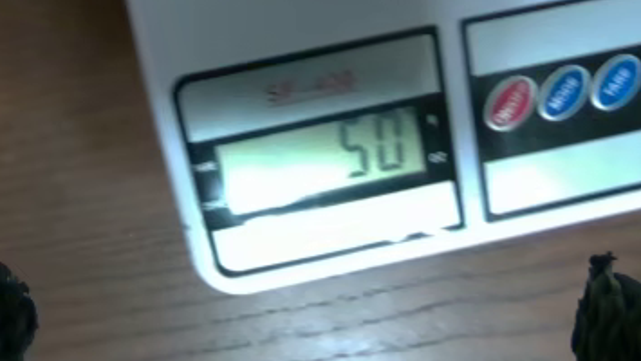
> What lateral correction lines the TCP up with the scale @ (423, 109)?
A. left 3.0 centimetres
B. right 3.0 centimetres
B. right 3.0 centimetres
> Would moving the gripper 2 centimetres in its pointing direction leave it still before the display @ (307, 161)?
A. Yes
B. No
A. Yes
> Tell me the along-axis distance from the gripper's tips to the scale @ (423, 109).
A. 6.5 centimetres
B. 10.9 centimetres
A. 6.5 centimetres
